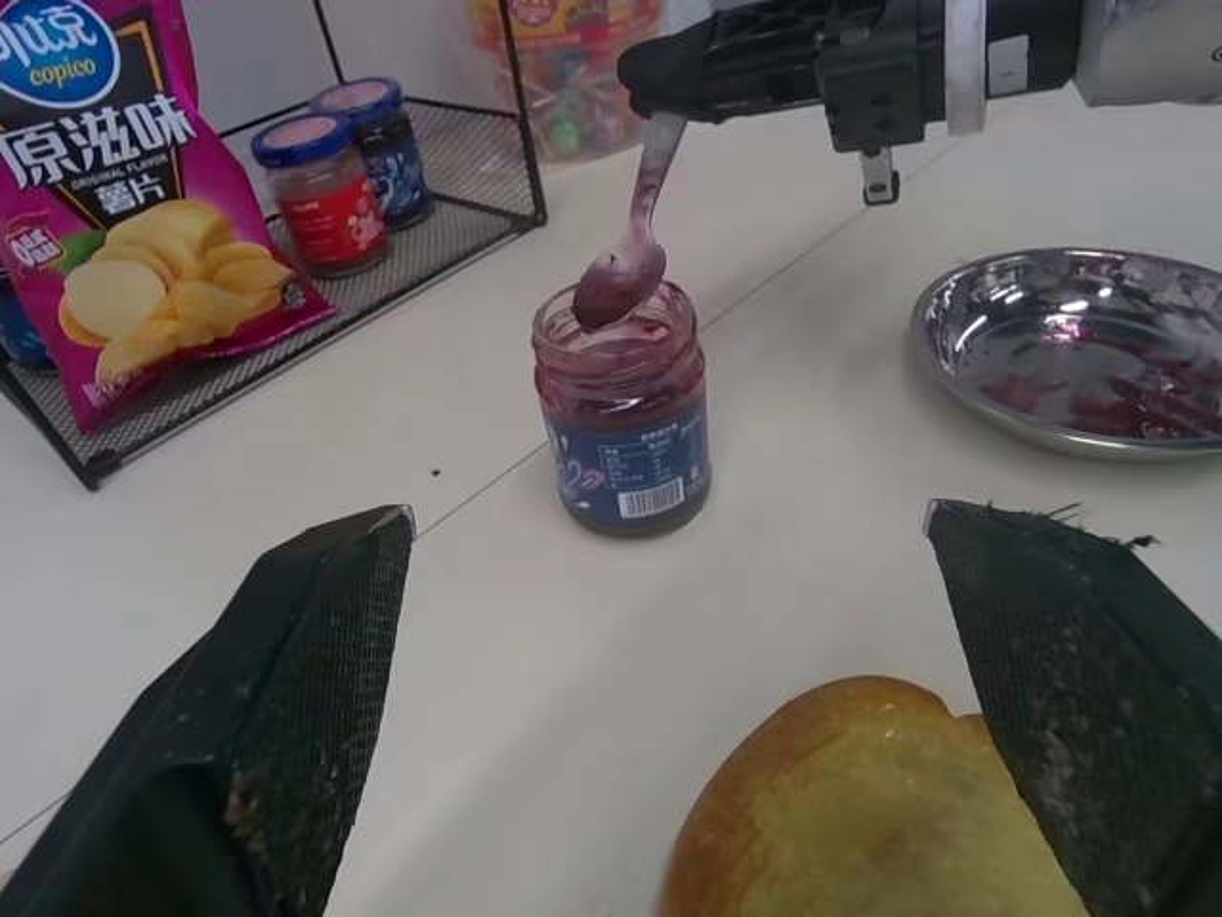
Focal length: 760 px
Prompt: Which side edge of the image is the bread slice located at (x=867, y=803) not nearer to than the spoon located at (x=625, y=276), right or left?
Response: left

Prompt: From the camera's view, the spoon located at (x=625, y=276) is not on which side of the bread slice located at (x=867, y=803): left or right?
Response: right

Prompt: In pixel coordinates where y counts downward from the top row, which of the bread slice located at (x=867, y=803) or the jam located at (x=621, y=386) has the larger y value?
Response: the bread slice

